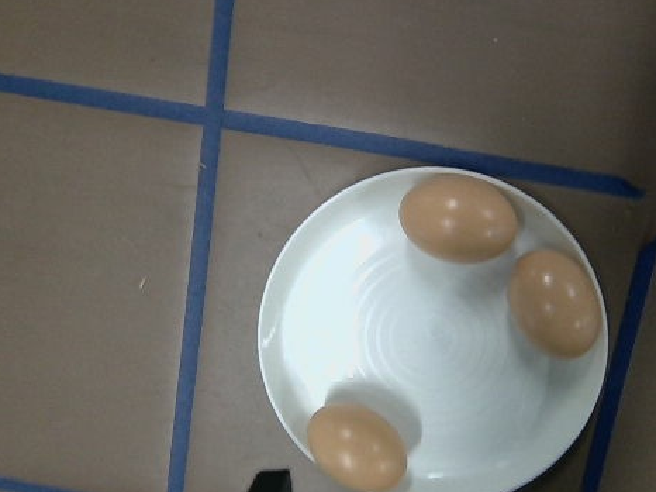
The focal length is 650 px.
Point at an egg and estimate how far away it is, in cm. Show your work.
Position in the image: (456, 216)
Edges: (402, 204), (515, 232)
Apparent span = sqrt((515 - 402)**2 + (232 - 204)**2) = 116 px
Real span ~ 5.7 cm
Distance = focal length * real span / apparent span = 650 * 5.7 / 116 = 31.9 cm
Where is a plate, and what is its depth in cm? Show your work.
Position in the image: (385, 326)
Edges: (286, 245), (583, 427)
Apparent span = sqrt((583 - 286)**2 + (427 - 245)**2) = 348 px
Real span ~ 18.3 cm
Distance = focal length * real span / apparent span = 650 * 18.3 / 348 = 34.2 cm
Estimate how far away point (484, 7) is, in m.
0.324
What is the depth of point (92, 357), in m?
0.373
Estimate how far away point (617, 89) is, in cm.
32.8
